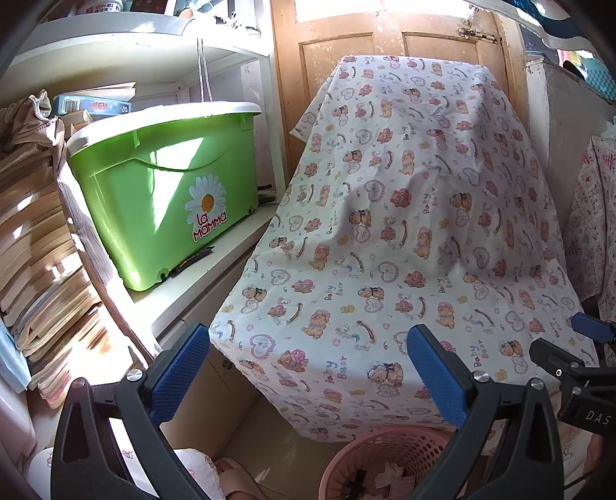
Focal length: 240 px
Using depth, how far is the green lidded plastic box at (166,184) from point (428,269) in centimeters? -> ~43.2 cm
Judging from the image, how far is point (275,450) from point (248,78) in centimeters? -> ~100.2 cm
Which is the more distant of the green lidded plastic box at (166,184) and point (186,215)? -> point (186,215)
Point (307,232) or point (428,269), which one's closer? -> point (428,269)
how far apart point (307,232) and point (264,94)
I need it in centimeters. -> ~38.2 cm
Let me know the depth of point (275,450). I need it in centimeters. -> ~45.1 cm
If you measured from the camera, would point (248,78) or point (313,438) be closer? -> point (313,438)
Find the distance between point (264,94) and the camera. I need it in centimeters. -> ~47.9 cm
